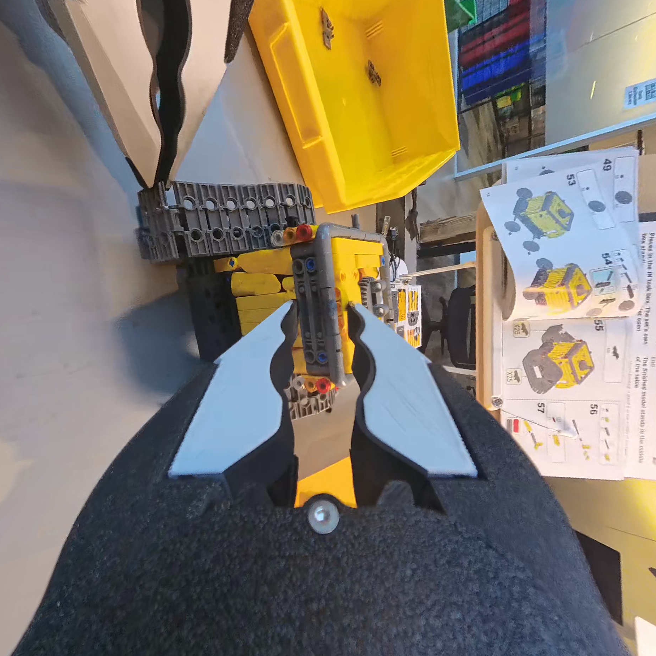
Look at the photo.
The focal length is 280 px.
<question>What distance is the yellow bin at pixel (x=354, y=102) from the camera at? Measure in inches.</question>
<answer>15.2 in</answer>
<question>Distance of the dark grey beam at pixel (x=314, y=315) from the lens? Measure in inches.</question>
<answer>5.8 in</answer>
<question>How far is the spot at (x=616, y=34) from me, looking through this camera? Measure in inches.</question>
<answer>112.3 in</answer>
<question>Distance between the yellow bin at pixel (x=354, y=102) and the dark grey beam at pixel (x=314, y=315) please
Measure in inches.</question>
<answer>15.1 in</answer>
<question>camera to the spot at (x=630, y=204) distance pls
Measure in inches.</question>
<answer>12.1 in</answer>
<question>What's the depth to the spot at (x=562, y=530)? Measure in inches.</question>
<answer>2.1 in</answer>
